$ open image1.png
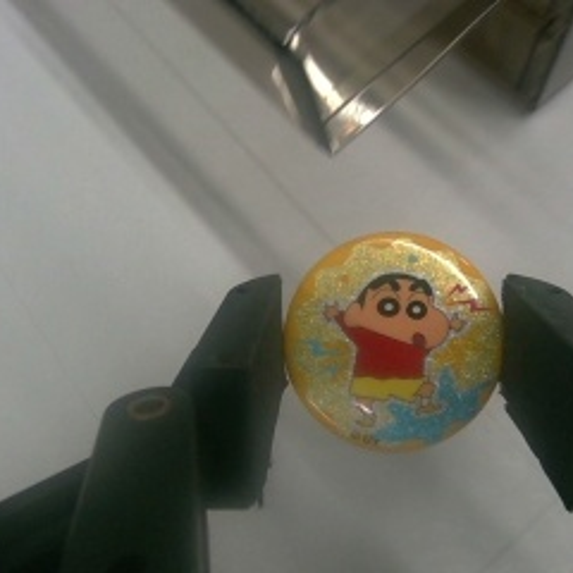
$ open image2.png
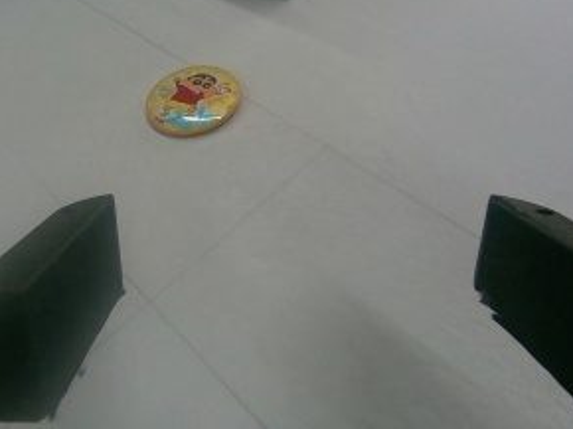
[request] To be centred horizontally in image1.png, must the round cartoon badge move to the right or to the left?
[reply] left
